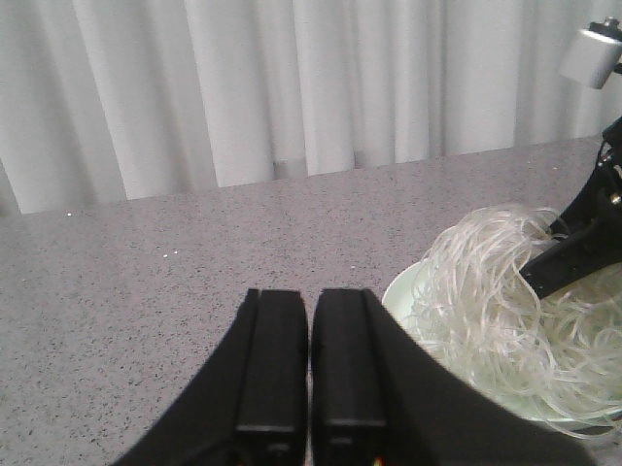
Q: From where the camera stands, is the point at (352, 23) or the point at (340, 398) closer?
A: The point at (340, 398)
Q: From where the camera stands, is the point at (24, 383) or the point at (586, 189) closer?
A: The point at (586, 189)
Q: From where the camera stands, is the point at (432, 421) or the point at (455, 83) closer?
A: The point at (432, 421)
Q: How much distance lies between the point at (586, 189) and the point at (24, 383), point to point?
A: 41.0 centimeters
